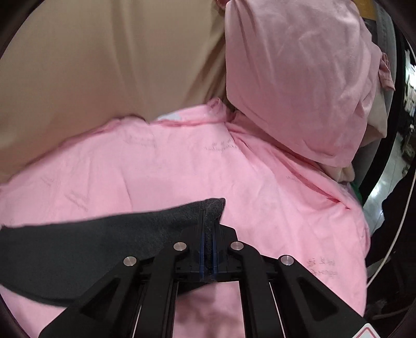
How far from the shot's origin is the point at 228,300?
12.3 centimetres

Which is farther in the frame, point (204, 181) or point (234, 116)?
point (234, 116)

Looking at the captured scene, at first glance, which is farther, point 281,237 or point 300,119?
point 300,119

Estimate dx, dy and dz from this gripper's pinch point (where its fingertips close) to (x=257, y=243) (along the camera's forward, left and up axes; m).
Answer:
(0.034, -0.053, -0.041)

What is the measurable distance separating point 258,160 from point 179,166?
0.139m

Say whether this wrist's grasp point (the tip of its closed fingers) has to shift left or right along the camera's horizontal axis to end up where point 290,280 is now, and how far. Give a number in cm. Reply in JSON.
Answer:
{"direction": "right", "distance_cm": 3.3}

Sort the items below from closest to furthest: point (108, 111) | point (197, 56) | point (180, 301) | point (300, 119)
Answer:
point (180, 301)
point (300, 119)
point (197, 56)
point (108, 111)

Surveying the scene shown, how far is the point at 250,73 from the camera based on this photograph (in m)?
0.228

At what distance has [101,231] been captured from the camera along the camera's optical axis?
0.587 feet

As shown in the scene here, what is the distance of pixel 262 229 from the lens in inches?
6.89

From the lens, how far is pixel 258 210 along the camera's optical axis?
193 mm

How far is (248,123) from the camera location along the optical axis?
335mm

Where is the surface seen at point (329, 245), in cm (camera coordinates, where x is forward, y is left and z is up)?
(17.3, -18.2, -10.7)

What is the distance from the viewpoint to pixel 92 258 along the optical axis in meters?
0.149

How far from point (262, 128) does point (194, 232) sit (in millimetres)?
229

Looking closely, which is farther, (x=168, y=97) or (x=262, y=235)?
(x=168, y=97)

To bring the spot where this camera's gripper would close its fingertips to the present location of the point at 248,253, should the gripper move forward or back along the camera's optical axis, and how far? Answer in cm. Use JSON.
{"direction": "back", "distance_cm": 5.9}

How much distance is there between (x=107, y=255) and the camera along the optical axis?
155 millimetres

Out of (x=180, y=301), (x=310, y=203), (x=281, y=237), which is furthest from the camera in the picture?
(x=310, y=203)

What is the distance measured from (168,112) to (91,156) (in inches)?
9.25

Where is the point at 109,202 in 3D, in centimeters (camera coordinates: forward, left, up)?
(22.4, 16.2, -4.6)

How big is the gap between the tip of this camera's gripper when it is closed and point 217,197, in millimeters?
91

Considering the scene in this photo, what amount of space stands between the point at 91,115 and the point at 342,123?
0.549m

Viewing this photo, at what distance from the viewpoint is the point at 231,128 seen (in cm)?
35.9

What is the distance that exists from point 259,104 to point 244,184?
0.137m

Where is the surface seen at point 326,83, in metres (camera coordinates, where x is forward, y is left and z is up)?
(0.142, -0.152, 0.118)

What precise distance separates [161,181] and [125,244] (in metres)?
0.117
